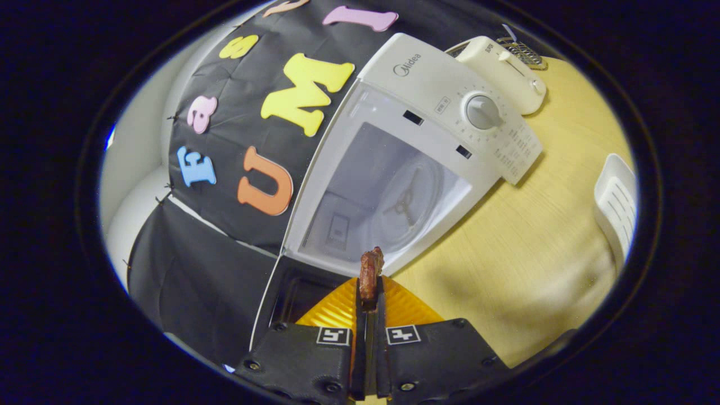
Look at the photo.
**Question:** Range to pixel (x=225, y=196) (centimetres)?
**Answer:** 76.2 centimetres

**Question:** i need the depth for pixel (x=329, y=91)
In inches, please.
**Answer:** 20.2 inches

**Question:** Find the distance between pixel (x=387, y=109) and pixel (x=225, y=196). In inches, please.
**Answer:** 38.0 inches

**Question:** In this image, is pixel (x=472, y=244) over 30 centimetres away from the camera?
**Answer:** no

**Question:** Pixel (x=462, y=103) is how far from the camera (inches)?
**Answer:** 4.8 inches

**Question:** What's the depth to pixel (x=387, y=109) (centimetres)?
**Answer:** 16.2 centimetres

